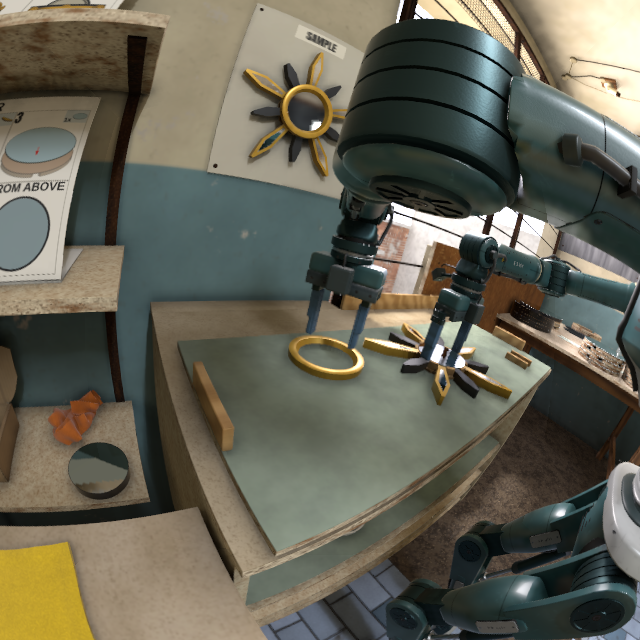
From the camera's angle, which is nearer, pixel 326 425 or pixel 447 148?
pixel 447 148

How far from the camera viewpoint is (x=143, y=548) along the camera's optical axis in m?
0.180

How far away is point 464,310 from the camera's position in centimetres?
49.9

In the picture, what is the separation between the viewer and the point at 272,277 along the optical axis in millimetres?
717

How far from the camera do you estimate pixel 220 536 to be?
202 mm

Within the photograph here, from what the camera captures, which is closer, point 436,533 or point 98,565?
point 98,565

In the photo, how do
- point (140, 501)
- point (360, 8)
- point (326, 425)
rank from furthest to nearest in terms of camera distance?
1. point (360, 8)
2. point (140, 501)
3. point (326, 425)

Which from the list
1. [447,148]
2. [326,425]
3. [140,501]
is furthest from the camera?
[140,501]

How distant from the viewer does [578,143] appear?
2.53 inches

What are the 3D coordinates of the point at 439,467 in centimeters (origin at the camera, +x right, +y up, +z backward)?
(14.7, -18.1, -31.7)

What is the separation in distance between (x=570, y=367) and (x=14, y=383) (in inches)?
85.01

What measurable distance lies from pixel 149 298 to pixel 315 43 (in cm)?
69.4

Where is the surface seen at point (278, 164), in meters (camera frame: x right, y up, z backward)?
(-0.091, 0.341, -0.593)

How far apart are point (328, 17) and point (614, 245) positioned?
79.7 cm

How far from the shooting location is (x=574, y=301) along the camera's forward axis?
197.4 centimetres

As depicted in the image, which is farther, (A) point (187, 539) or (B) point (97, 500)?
(B) point (97, 500)

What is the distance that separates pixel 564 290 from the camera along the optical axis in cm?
54.3

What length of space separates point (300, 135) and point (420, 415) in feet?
1.921

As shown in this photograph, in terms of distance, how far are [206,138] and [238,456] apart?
56.0 cm

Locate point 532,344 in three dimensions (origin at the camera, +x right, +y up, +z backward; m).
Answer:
(1.214, -0.140, -1.411)

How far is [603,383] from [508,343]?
0.940 meters

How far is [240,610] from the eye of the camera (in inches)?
6.14

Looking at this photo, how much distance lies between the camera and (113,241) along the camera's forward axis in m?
0.470
